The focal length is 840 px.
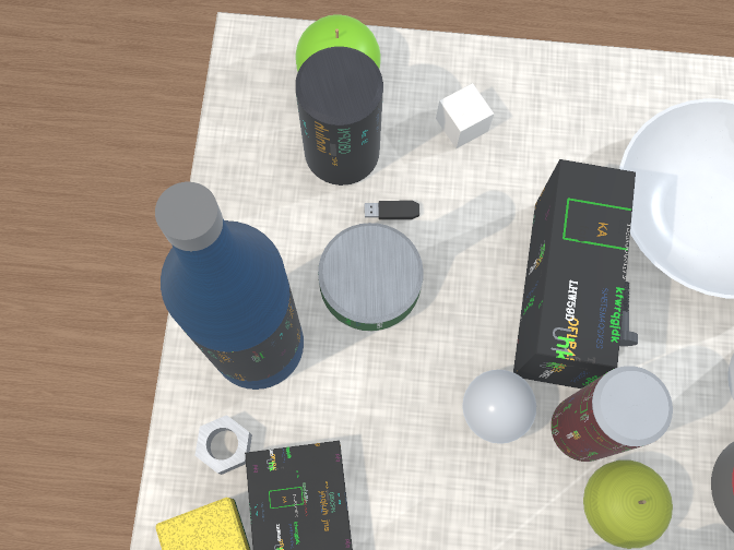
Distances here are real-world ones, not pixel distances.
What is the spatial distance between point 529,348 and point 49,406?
121.6 centimetres

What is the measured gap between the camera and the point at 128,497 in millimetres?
1547

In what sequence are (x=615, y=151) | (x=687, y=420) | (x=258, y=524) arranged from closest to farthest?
1. (x=258, y=524)
2. (x=687, y=420)
3. (x=615, y=151)

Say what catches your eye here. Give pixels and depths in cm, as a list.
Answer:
- ball [499, 406]: 62.6 cm
- can [370, 276]: 67.6 cm
- plug [392, 210]: 72.2 cm

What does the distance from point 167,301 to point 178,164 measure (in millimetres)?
1286

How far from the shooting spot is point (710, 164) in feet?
2.433

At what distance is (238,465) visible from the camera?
2.151 ft

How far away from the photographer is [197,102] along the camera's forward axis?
1.781 metres

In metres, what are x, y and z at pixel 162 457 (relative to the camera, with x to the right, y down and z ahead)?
(-0.161, 0.144, 0.668)

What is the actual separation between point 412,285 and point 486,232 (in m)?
0.095

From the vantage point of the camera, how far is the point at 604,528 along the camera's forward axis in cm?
61.3

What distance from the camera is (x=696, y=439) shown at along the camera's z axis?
26.62 inches

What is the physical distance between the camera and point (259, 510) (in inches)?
24.79

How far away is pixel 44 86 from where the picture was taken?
178.8 cm

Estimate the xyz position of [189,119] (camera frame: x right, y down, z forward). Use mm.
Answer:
(-370, -325, 1769)

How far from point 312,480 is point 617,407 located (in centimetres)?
23.2

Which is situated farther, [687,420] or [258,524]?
[687,420]

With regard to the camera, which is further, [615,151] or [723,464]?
[615,151]
